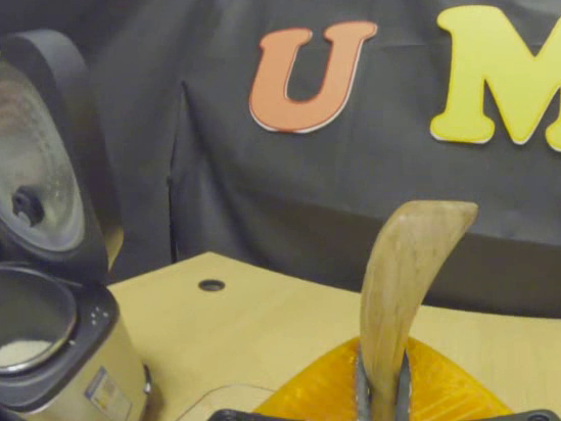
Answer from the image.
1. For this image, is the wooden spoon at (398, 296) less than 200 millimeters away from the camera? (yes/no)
yes
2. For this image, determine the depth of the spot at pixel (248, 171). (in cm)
about 84.9 centimeters
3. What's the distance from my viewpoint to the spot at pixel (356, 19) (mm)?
about 660 millimeters
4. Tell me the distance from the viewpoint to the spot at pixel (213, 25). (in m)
about 0.990 meters
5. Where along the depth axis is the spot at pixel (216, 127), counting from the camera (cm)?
about 92.9 centimeters
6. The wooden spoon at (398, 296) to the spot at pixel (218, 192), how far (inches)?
about 35.8 inches
